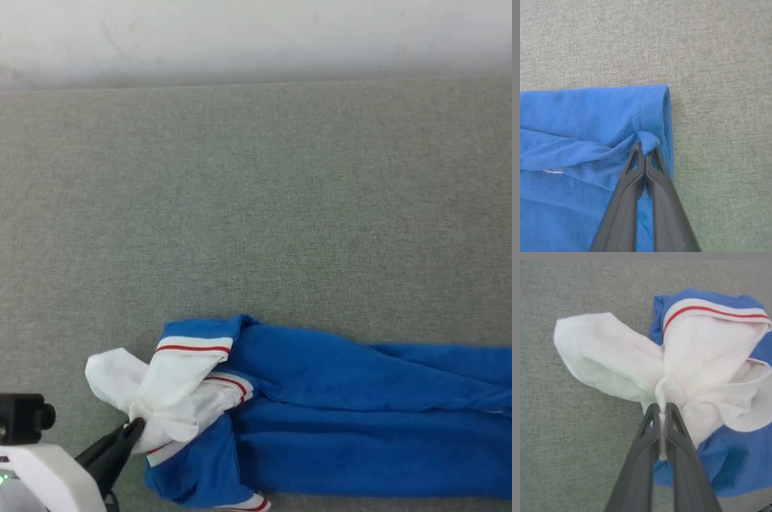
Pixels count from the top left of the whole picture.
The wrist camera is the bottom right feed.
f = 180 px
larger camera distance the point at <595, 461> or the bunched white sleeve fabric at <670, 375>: the point at <595, 461>
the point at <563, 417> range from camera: 119 millimetres
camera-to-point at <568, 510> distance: 117 millimetres
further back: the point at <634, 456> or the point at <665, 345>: the point at <665, 345>
